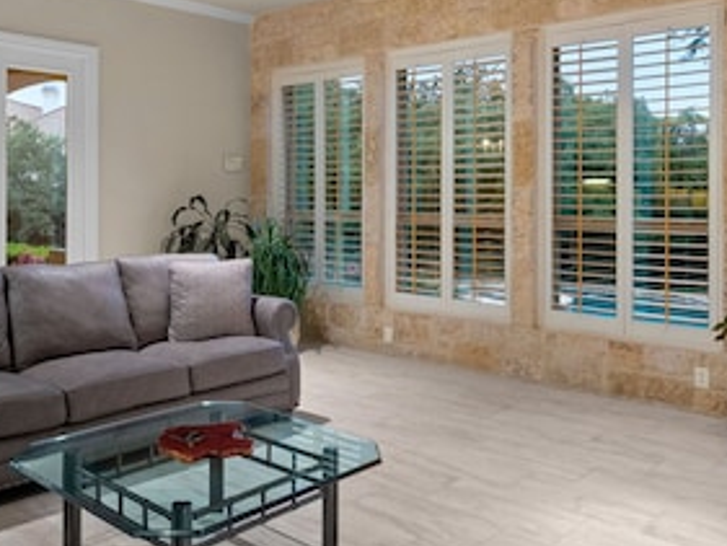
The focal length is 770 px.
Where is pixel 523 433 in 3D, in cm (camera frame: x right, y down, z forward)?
(82, 81, 411)

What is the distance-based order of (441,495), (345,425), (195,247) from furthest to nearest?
(195,247)
(345,425)
(441,495)

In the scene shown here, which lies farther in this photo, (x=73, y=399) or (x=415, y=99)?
(x=415, y=99)

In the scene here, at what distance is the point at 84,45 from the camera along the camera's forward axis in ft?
17.5

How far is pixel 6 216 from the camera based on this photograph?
501cm

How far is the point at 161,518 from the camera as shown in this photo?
224cm

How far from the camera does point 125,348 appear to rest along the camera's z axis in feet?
13.2

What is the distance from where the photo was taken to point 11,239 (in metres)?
5.07

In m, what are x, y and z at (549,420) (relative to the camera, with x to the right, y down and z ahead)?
(1.00, 0.78, 4.33)

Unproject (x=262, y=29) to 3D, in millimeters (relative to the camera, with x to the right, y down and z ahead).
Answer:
(-881, -2117, 6464)

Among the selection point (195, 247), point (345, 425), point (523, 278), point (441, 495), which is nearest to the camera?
point (441, 495)

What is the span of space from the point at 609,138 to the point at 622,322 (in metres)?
1.11

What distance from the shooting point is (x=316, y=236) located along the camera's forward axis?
6.27 metres

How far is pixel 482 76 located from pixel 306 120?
66.2 inches

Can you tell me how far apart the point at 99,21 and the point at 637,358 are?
4.32 metres

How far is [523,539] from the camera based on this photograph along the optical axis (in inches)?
115

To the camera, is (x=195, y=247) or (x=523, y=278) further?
(x=195, y=247)

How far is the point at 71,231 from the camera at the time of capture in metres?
5.45

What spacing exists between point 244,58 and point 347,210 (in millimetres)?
1741

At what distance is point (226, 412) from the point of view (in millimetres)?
3119

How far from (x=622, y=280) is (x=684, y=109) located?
3.48 ft

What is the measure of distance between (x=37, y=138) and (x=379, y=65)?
2511mm
